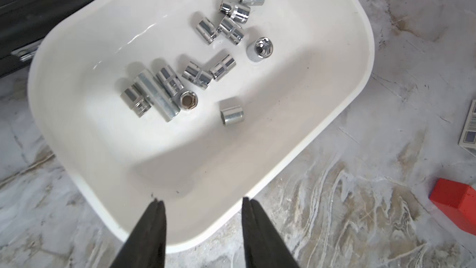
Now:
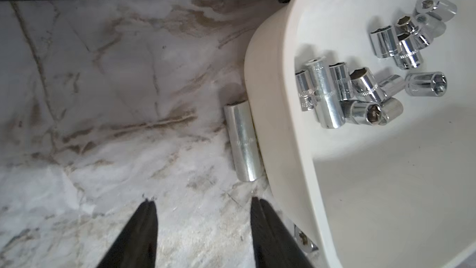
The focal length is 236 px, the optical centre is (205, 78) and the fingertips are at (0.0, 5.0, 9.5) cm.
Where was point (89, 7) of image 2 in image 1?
out of view
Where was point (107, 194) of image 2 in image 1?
[5, 230]
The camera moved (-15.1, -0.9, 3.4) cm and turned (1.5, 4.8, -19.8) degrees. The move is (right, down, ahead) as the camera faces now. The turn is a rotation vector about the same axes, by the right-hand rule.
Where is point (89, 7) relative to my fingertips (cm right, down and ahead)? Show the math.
In image 1: out of view, so can't triangulate
Depth ≈ 13.9 cm
Right of the camera ≈ -6.8 cm
Down from the camera ≈ -3.9 cm
Offset = (right, down, depth) − fingertips = (-6.8, -3.9, 13.9) − (0.0, 5.0, 9.5) = (-6.8, -8.9, 4.4) cm
Between the fingers? no
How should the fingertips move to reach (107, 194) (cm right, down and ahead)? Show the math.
In image 1: (5, 230)
Lens distortion: small
Without the rotation = (5, 230) rotated by (-1.5, -4.8, 19.8) degrees = (-81, 164)
Shift in x = -81 − 107 = -188 px
Pixels from centre = -81 − 205 = -286 px
Depth = (focal length × move right − pixels from centre × move ahead) ÷ shift = (236 × (-15.1) − (-286) × 3.4) ÷ (-188) = (-3563.6 − (-972.4)) ÷ (-188) = -2591.2 ÷ (-188) = 13.8 cm
Right of the camera ≈ -5.7 cm
Down from the camera ≈ 6.3 cm
Offset = (right, down, depth) − fingertips = (-5.7, 6.3, 13.8) − (0.0, 5.0, 9.5) = (-5.7, 1.3, 4.3) cm
Between the fingers? no
